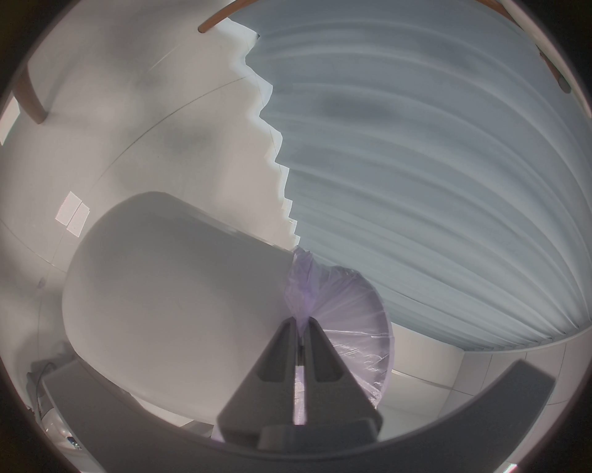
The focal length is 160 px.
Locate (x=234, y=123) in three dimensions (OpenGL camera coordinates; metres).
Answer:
(-0.202, 0.376, -0.439)

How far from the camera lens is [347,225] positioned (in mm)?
822

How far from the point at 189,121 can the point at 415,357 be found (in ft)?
10.062

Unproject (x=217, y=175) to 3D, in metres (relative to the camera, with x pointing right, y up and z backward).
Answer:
(-0.261, 0.207, -0.486)

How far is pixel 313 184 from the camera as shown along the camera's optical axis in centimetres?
74.8

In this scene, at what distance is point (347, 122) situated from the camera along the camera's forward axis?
0.362 m

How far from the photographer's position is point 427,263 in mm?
655

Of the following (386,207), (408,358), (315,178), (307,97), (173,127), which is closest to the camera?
(173,127)

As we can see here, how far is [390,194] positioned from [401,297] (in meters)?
0.990

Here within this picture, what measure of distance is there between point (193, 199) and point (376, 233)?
29.15 inches

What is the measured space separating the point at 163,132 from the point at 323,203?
0.668 m

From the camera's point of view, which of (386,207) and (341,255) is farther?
(341,255)

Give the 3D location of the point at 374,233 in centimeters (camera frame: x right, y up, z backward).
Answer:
(36.3, 1.8, -69.1)

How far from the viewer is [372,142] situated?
39.0 centimetres

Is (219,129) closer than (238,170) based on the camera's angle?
Yes

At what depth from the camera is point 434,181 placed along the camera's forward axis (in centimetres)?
39.7

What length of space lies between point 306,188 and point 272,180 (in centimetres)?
17.6

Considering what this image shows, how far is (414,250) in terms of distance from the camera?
0.651m

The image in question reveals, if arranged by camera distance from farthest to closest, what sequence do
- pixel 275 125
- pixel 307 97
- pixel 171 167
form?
pixel 275 125 > pixel 307 97 > pixel 171 167

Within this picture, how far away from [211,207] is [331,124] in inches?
18.45

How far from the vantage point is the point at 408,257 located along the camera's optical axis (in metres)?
0.715

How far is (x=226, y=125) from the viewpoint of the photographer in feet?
1.378

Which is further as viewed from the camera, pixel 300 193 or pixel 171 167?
pixel 300 193
